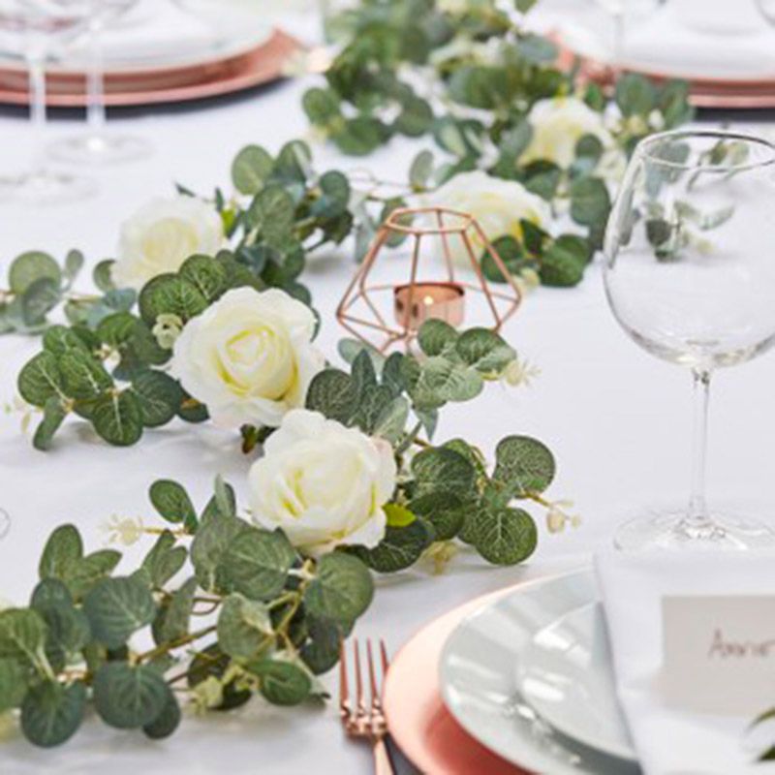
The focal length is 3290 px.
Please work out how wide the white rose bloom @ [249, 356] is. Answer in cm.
7.6 cm
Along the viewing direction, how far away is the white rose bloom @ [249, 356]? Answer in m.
1.743 m
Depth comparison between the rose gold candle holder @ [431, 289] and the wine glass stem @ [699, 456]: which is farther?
the rose gold candle holder
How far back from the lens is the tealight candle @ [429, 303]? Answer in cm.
193.9 cm
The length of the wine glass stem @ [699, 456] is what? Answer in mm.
82 mm
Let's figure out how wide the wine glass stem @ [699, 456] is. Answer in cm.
0.7 cm
